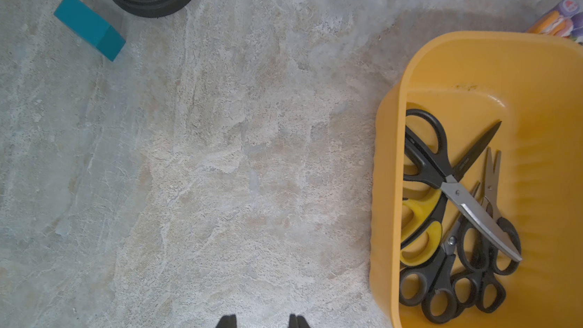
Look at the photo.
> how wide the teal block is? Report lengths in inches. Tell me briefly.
1.0in or so.
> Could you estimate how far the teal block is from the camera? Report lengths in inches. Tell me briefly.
Approximately 8.4in.
